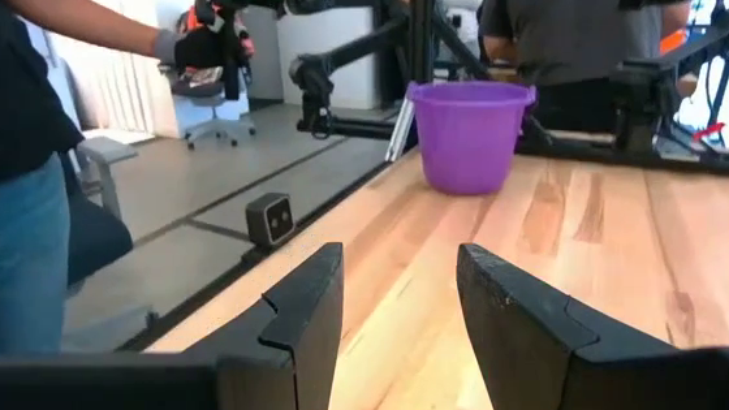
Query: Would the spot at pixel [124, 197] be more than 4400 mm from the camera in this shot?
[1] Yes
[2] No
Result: [2]
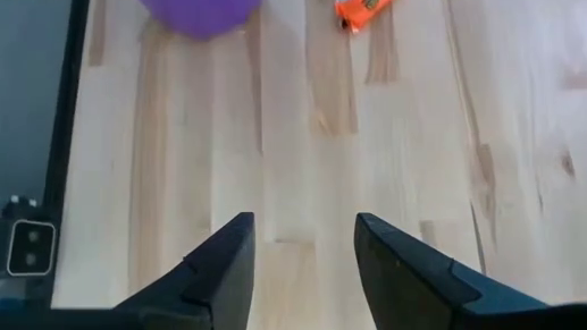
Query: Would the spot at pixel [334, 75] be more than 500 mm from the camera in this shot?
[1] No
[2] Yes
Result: [1]
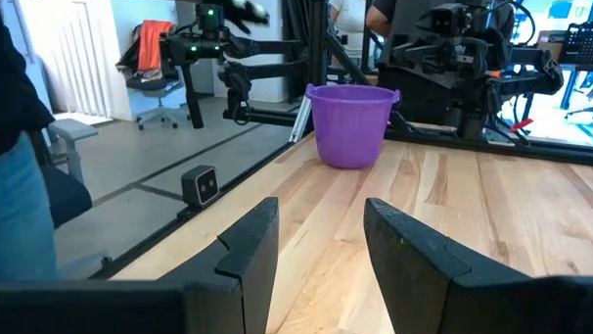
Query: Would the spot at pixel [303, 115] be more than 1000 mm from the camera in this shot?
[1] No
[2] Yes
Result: [1]
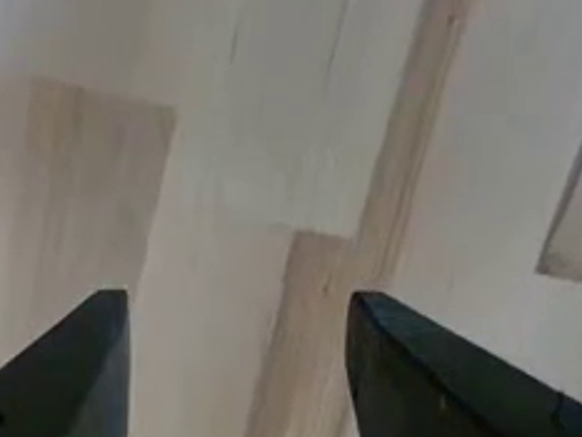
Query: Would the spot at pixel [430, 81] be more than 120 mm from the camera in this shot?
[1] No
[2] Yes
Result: [2]
